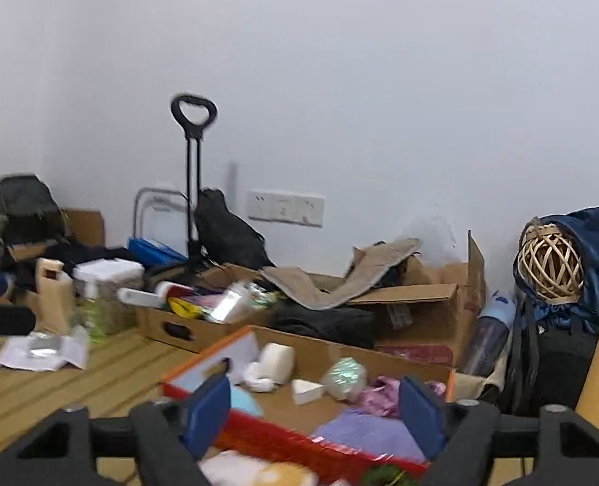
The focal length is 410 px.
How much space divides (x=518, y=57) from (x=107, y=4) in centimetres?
163.9

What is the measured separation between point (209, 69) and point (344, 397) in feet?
3.880

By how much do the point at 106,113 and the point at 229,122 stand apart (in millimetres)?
628

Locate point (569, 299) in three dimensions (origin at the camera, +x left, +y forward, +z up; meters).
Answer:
(-0.616, 0.777, -0.115)

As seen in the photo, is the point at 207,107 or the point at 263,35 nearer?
the point at 207,107

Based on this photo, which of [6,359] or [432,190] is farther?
[432,190]

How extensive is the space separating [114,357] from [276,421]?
1.072 ft

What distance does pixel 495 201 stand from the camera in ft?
3.273

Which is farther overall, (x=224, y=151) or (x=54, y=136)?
(x=54, y=136)

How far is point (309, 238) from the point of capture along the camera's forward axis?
4.048ft

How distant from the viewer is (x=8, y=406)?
0.440 m

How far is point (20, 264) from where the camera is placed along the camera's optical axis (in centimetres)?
100.9

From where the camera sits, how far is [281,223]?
1264 millimetres

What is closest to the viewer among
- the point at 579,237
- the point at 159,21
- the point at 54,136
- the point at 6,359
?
the point at 6,359

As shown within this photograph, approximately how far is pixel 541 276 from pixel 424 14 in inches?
31.02

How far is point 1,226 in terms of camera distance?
4.263 feet

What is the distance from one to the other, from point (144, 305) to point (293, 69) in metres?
0.848

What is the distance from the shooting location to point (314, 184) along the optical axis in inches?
47.43

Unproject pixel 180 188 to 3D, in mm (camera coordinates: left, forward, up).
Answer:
(422, 1398, 199)

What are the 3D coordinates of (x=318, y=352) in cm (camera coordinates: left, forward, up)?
(-2.8, 59.7, -16.5)

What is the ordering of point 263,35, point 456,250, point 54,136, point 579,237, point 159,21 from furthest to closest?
1. point 54,136
2. point 159,21
3. point 263,35
4. point 456,250
5. point 579,237

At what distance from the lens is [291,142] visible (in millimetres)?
1217

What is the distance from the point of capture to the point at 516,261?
0.918m
